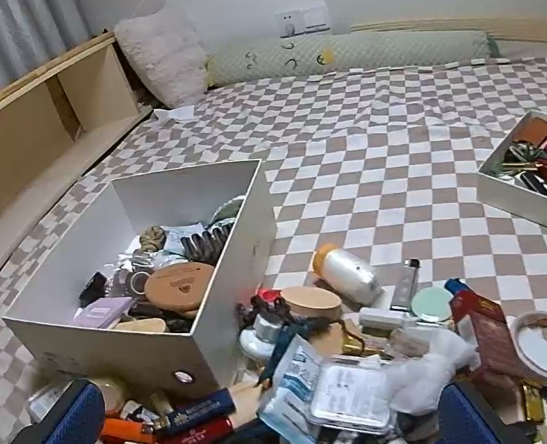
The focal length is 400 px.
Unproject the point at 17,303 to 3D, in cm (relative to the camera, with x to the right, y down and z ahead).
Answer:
(-31.2, 9.0, 40.1)

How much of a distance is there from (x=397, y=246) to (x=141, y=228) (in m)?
0.428

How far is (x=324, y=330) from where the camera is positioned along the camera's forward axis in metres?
0.391

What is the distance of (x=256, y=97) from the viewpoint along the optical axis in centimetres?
107.8

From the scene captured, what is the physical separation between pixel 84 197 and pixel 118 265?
299 mm

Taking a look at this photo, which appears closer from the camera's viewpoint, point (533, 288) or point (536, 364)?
point (536, 364)

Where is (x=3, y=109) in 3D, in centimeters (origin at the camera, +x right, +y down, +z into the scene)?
(-77.3, -35.2, 92.0)

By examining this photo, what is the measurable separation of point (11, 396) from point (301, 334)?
40.3cm

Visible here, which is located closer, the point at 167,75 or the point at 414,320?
the point at 414,320

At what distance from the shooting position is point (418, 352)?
30.2 cm

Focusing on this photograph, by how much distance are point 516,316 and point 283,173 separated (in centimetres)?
47.7

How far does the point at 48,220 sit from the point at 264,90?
68.7cm

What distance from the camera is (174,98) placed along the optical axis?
3.687 ft

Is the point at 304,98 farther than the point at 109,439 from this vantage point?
Yes

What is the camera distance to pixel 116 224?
0.621m

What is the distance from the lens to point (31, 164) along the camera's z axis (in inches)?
40.23

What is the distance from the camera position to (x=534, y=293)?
371 millimetres

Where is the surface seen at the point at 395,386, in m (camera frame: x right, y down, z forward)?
(0.093, 0.122, 0.268)

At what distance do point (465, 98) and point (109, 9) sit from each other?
128.3cm

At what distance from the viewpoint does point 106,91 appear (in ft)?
3.659

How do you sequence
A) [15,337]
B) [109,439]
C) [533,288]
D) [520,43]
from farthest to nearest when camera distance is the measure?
[520,43]
[15,337]
[533,288]
[109,439]

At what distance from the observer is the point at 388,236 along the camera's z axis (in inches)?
20.24

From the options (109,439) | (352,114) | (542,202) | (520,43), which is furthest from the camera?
(520,43)
